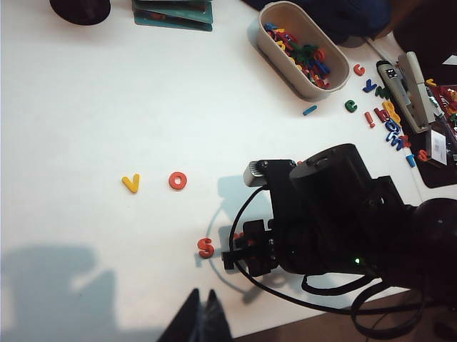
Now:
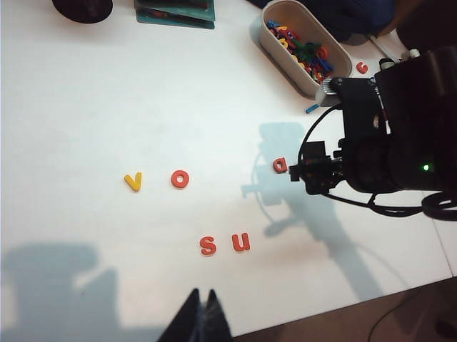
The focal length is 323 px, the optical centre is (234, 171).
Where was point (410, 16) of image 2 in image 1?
[407, 18]
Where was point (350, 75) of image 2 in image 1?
[347, 78]
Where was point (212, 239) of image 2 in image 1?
[210, 240]
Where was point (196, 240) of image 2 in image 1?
[194, 242]
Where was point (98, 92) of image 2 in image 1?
[96, 94]
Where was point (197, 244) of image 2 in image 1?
[195, 245]
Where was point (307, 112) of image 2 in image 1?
[304, 114]
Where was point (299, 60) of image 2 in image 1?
[296, 63]
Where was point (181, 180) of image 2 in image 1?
[178, 182]
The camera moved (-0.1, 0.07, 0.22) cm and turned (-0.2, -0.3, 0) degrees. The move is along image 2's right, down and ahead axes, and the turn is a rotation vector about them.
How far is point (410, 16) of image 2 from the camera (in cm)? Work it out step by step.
In image 1: (407, 18)
Lens distortion: small
Corrected for the turn = (407, 18) rotated by (0.2, 0.3, 0) degrees = (409, 16)
Parallax in x = 409 − 410 = -1 px, too small to triangulate
Depth by eye ≈ 71.8 cm
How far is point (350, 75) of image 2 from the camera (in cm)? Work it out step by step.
In image 1: (347, 78)
Lens distortion: small
Corrected for the turn = (347, 78) rotated by (0.2, 0.3, 0) degrees = (349, 77)
Parallax in y = 77 − 75 = 2 px, too small to triangulate
Depth by eye ≈ 56.8 cm
